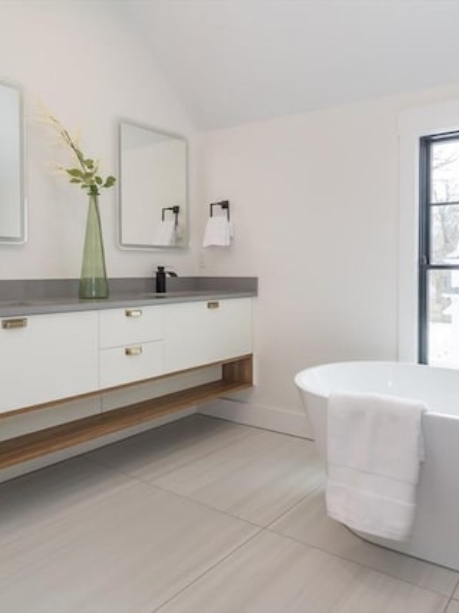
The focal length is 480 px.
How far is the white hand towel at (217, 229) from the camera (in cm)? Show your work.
Edge pixels: (217, 215), (217, 246)
Real span ≈ 22.9 cm
Span in pixels = 246 - 215 = 31 px
Depth = focal length × real span / span in pixels = 480 × 22.9 / 31 = 354.6 cm
